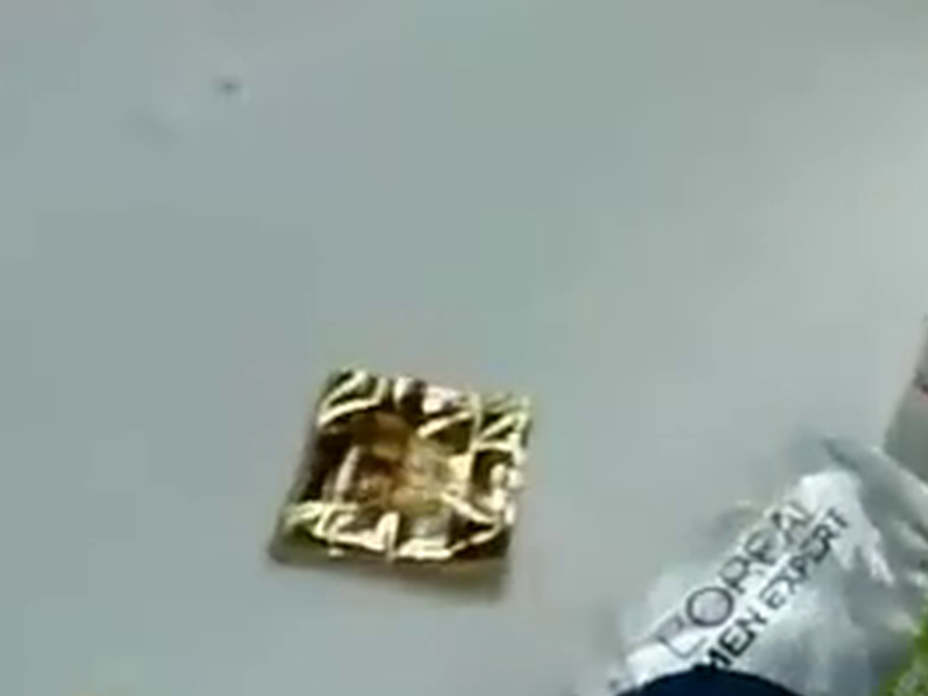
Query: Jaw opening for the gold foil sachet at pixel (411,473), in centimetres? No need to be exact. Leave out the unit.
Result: 6
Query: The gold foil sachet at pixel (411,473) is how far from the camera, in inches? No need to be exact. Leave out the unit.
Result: 8
